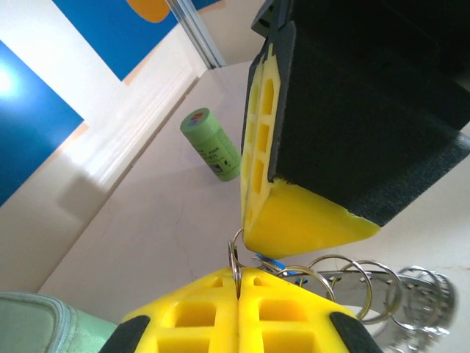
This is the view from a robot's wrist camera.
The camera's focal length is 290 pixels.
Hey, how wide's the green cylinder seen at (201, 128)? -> Approximately 4.7 centimetres.
